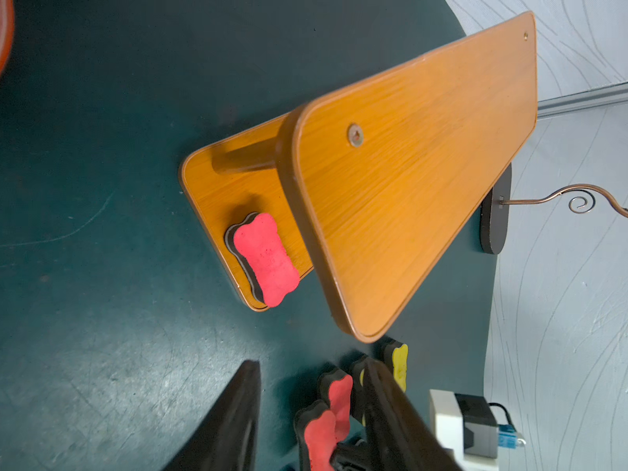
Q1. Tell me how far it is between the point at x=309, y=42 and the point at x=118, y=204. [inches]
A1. Approximately 8.3 in

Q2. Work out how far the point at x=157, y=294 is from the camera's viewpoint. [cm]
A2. Approximately 18.6 cm

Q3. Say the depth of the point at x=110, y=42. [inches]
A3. Approximately 6.2 in

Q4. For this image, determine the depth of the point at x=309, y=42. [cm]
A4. Approximately 24.7 cm

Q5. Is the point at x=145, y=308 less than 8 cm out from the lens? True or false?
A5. False

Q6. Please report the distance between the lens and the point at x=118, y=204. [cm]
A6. Approximately 16.7 cm

